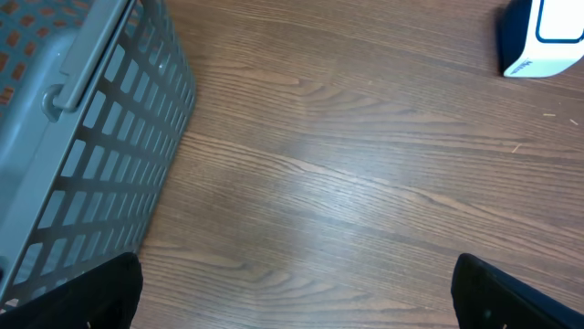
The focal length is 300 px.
Input: Which horizontal and vertical shift centers the end effector on the grey plastic lattice basket at pixel 98,79 in centimetres? Leave out the unit. Use signs: + is right and down.
Output: [-12.5, -3.9]
